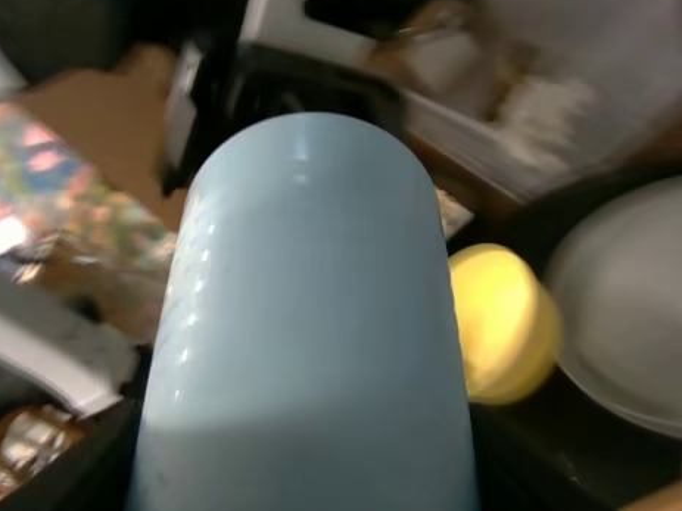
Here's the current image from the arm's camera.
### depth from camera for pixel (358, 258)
roughly 3.3 in

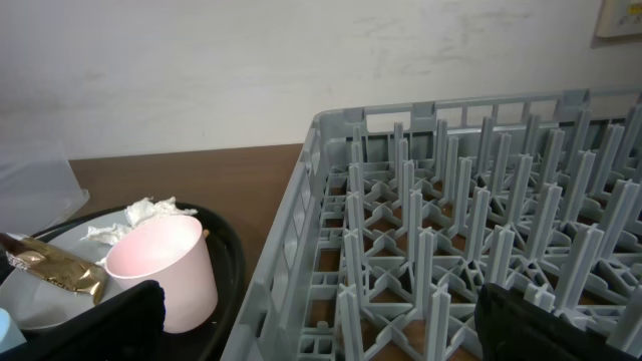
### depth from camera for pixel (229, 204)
roughly 18.9 in

